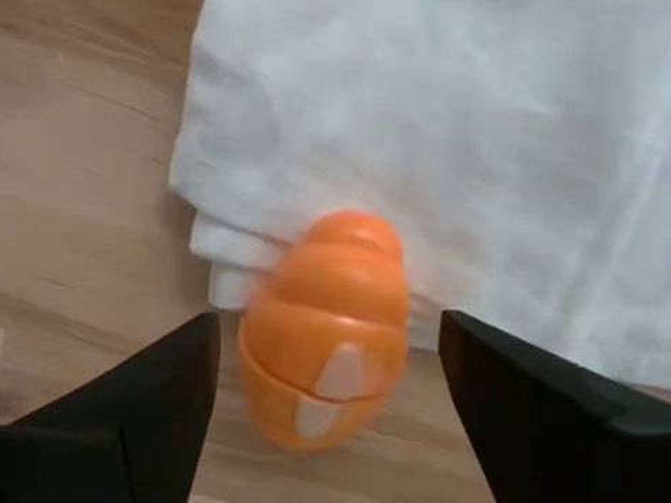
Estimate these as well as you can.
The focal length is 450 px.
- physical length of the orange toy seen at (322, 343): 5.9 cm
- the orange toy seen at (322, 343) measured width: 4.2 cm
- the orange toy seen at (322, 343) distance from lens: 10.5 cm
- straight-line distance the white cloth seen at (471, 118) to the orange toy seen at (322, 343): 7.0 cm
